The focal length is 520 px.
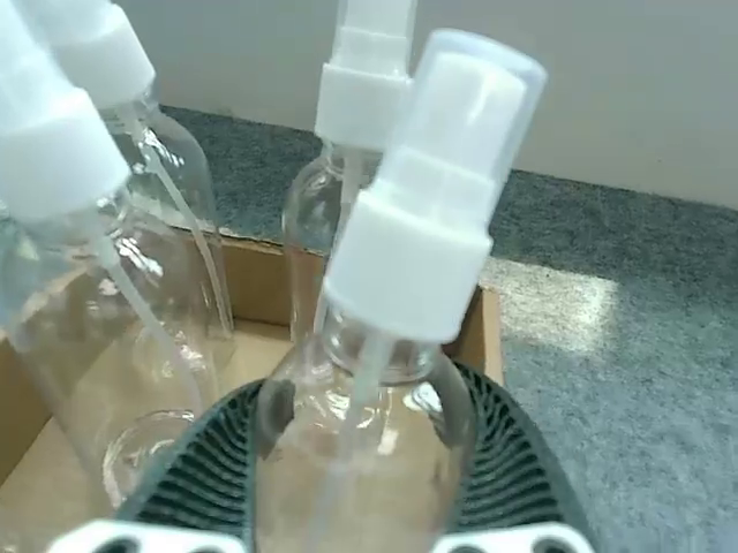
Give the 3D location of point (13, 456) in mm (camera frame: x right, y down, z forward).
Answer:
(-116, 56, 163)

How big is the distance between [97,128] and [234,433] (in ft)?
0.204

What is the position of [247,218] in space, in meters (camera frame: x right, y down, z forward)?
(-0.072, -0.031, 0.276)

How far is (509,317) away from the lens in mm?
240

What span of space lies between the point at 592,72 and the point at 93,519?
0.314 meters

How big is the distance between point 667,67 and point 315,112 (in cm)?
21.0

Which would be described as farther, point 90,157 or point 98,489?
point 98,489

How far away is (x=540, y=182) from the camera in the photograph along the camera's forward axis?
1.102 feet

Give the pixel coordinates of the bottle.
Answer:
(363, 461)

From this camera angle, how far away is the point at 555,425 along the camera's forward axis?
0.198 m

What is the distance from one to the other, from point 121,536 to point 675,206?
0.349 metres

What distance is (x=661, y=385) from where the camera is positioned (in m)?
0.218

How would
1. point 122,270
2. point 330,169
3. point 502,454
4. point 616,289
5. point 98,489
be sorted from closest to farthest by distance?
point 502,454, point 122,270, point 330,169, point 98,489, point 616,289

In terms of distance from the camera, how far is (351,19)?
0.370 ft

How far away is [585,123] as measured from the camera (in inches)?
12.49

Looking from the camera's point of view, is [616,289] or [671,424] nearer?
[671,424]

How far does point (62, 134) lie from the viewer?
0.090 metres

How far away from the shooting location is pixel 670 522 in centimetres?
17.4
